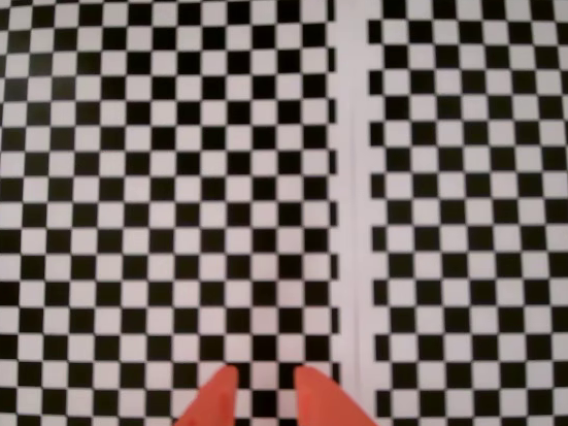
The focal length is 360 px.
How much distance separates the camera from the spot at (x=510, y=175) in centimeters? Approx. 10.3 cm.
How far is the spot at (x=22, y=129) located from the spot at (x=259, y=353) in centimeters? Approx. 9.2 cm.
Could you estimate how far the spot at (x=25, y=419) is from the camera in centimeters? Approx. 10.0 cm.
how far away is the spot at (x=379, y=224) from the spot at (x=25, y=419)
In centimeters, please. Approx. 11.4 cm.
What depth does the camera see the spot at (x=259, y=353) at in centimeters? Approx. 10.1 cm.
